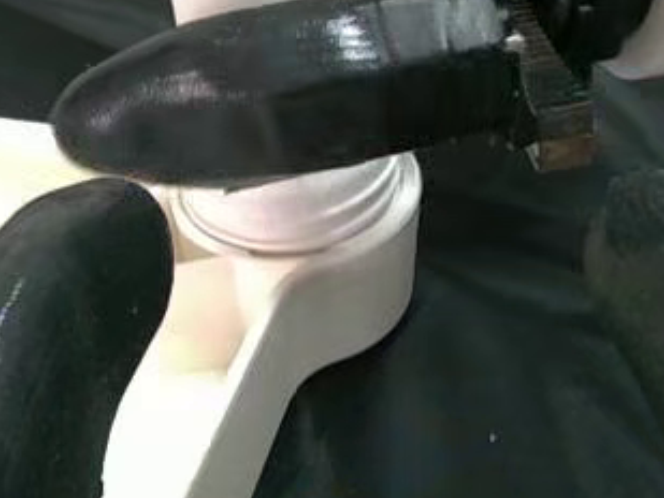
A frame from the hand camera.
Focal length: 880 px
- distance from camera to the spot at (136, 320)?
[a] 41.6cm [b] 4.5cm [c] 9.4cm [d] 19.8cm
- c
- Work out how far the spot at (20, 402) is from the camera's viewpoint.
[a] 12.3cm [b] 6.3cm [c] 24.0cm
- b
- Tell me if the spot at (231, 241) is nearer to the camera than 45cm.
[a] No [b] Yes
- b
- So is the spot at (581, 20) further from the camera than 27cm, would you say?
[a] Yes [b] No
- b
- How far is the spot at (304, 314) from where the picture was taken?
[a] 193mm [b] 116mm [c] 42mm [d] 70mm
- a
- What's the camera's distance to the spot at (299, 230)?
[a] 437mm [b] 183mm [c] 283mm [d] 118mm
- b
